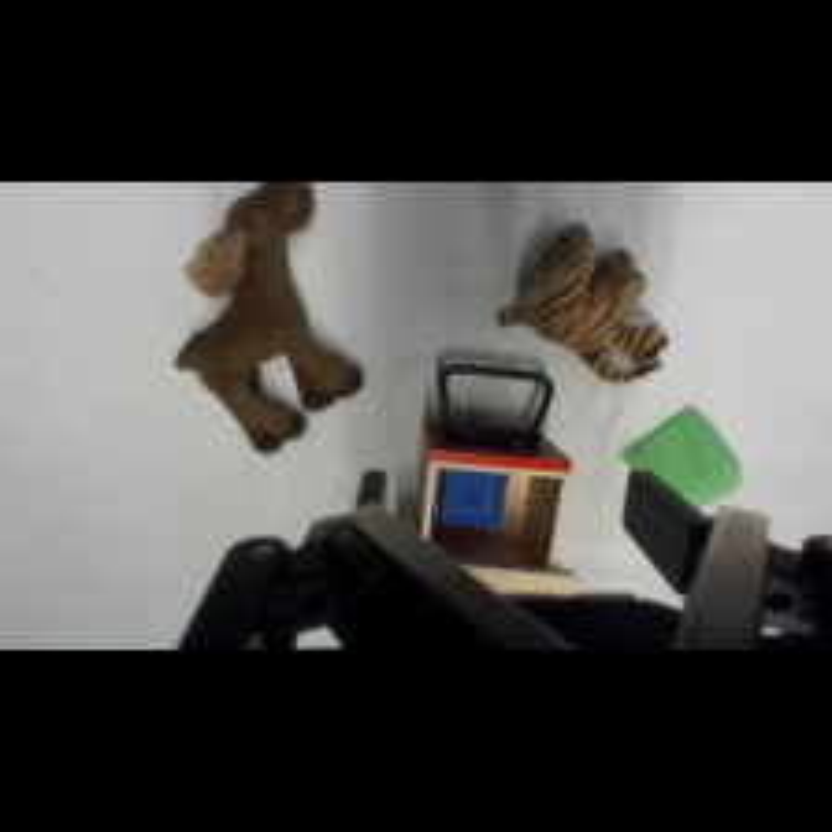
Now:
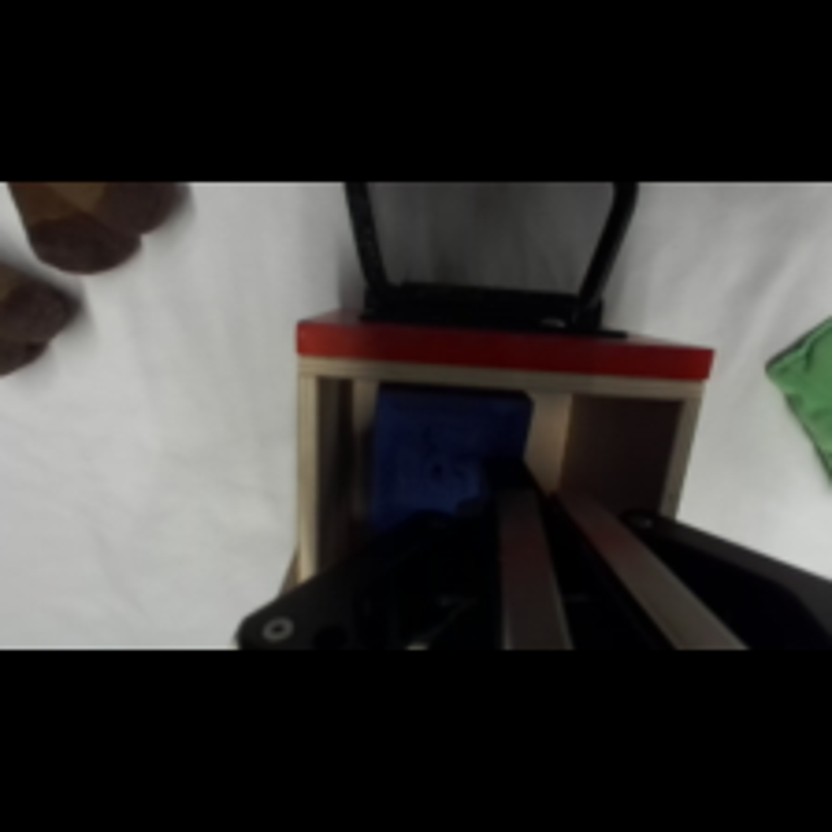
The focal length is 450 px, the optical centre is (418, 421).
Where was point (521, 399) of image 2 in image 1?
[505, 476]
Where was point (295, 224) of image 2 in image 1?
[408, 389]
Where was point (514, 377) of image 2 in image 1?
[504, 469]
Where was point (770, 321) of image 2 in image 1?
[621, 433]
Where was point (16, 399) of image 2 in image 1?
[264, 460]
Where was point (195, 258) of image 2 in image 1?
[361, 401]
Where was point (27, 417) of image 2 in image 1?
[267, 469]
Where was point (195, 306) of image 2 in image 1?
[358, 421]
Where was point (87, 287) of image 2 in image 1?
[310, 412]
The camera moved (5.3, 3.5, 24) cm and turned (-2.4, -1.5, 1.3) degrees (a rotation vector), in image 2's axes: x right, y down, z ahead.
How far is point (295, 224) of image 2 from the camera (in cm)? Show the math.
Match in image 1: (408, 389)
Lens distortion: small
Without the rotation = (408, 389) rotated by (2.4, 1.5, -1.3) degrees = (419, 370)
Shift in y = 370 - 224 = 146 px
Pixels from centre = 370 - 421 = -51 px
Depth = (focal length * move down - pixels from centre * move ahead) / shift = (450 * 3.5 - (-51) * 24) / 146 = (1575 - (-1224)) / 146 = 2799 / 146 = 19.2 cm
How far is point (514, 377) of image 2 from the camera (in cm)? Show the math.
Match in image 1: (504, 469)
Lens distortion: small
Without the rotation = (504, 469) rotated by (2.4, 1.5, -1.3) degrees = (517, 448)
Shift in y = 448 - 377 = 71 px
Pixels from centre = 448 - 421 = 27 px
Depth = (focal length * move down - pixels from centre * move ahead) / shift = (450 * 3.5 - 27 * 24) / 71 = (1575 - 648) / 71 = 927 / 71 = 13.1 cm
